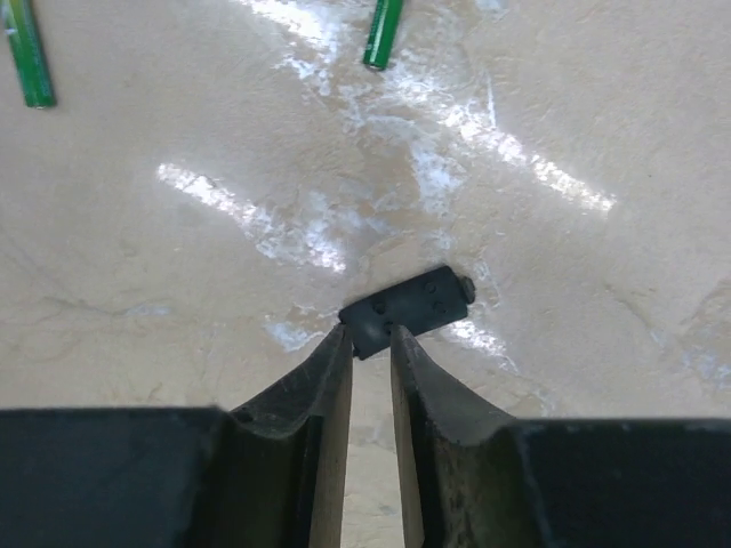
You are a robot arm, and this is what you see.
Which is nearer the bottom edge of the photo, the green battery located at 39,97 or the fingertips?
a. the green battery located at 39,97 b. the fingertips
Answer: b. the fingertips
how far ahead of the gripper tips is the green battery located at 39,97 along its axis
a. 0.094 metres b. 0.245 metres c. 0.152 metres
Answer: a. 0.094 metres
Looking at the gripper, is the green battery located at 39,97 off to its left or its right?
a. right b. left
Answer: b. left
